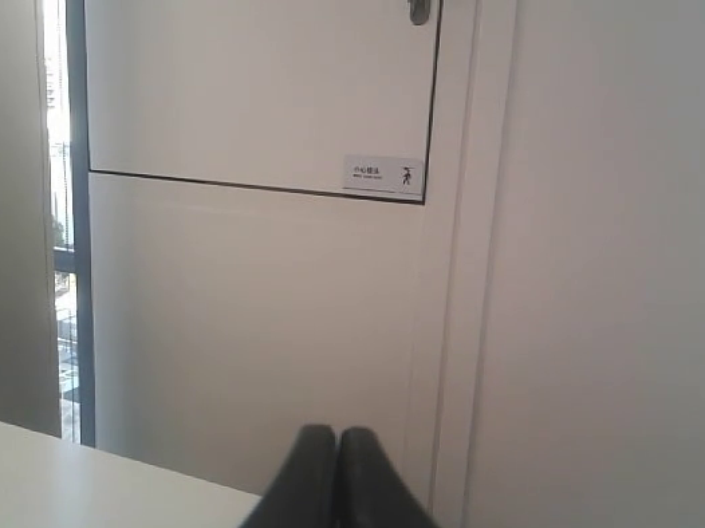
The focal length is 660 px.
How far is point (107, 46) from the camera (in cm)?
139.2
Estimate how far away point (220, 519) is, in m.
0.826
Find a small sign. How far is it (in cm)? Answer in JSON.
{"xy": [369, 174], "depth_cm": 119.7}
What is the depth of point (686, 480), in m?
1.017
